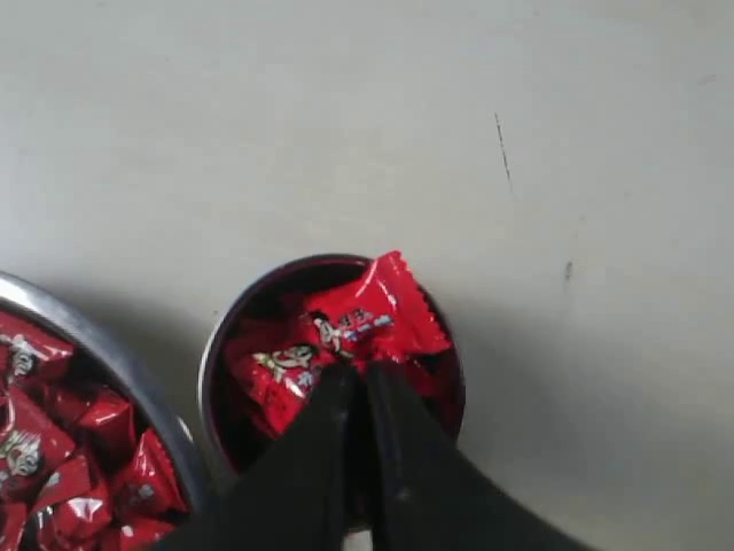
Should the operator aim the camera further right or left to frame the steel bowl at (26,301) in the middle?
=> Left.
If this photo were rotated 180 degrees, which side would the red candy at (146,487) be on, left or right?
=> Right.
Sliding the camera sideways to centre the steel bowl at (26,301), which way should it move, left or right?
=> Left.
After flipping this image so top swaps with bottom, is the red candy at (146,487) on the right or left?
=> Left.
